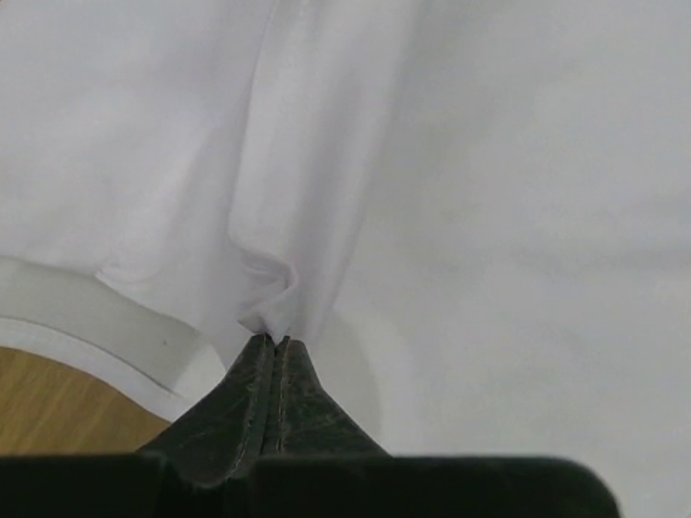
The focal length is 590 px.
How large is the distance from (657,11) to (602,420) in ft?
0.504

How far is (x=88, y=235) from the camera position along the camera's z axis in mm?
198

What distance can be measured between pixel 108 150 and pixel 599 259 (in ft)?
0.600

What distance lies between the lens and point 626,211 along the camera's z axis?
223 mm

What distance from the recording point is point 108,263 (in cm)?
20.1

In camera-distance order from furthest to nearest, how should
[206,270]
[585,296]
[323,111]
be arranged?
[585,296] > [206,270] > [323,111]

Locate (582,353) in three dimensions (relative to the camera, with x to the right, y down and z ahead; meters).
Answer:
(0.093, 0.037, 0.235)

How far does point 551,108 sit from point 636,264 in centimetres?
6.9

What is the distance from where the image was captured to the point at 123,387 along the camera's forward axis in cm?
21.9

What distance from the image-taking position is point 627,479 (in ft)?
0.827

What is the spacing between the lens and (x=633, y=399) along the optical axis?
0.796ft

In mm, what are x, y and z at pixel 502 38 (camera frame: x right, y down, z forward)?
(52, -74, 204)

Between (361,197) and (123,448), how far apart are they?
0.462 ft

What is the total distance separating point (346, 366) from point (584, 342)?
0.094 m

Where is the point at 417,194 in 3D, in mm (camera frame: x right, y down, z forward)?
(25, -23, 214)

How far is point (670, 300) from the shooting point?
0.767 ft

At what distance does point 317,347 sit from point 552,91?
124 millimetres

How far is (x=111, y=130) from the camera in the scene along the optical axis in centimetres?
19.4

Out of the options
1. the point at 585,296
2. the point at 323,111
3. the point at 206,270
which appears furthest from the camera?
the point at 585,296

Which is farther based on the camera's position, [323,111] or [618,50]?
[618,50]

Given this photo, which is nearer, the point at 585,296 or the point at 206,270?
the point at 206,270

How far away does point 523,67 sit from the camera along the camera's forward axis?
20.7 centimetres
